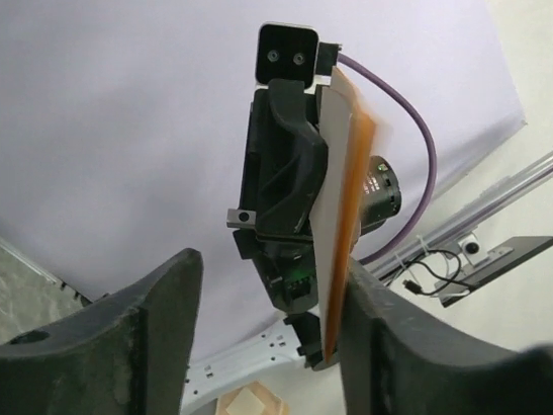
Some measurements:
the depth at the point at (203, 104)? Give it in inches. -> 27.4 in
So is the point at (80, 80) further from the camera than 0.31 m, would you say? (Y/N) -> Y
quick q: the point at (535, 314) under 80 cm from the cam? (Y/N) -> N
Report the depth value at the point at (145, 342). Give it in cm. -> 8.7 cm
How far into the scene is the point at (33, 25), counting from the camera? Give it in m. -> 0.611 m
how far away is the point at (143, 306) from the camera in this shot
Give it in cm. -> 9.2 cm
